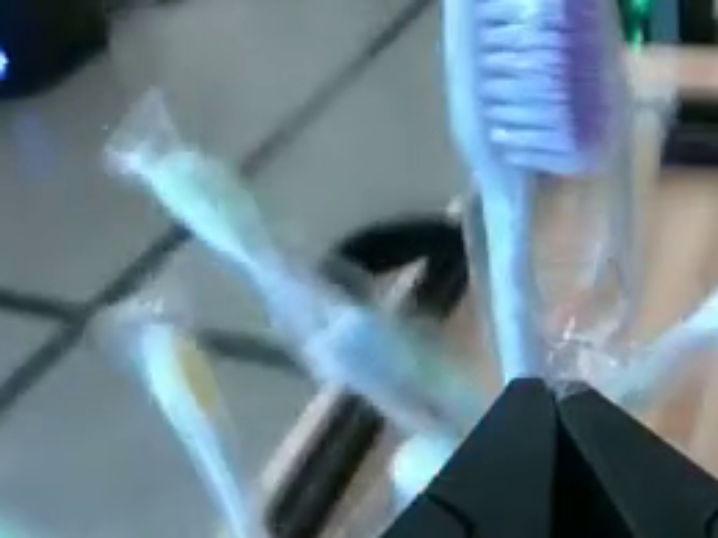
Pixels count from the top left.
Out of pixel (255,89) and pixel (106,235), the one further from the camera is pixel (255,89).
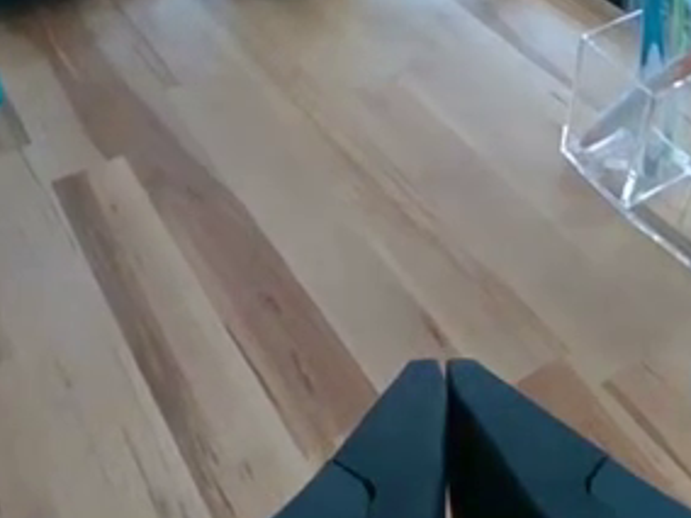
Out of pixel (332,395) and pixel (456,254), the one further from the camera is pixel (456,254).
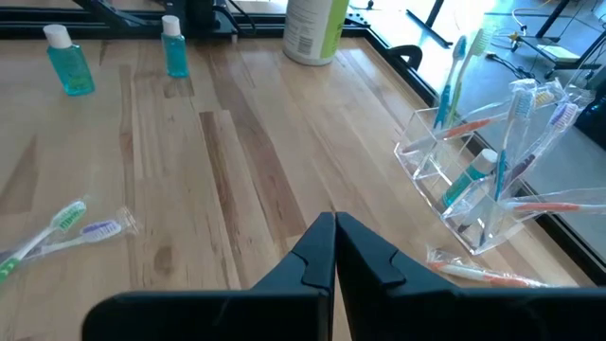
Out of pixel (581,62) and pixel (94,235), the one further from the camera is pixel (581,62).
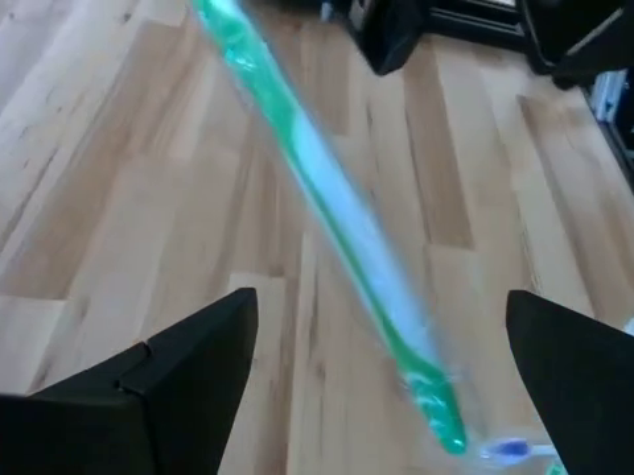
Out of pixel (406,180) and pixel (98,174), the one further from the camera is pixel (406,180).
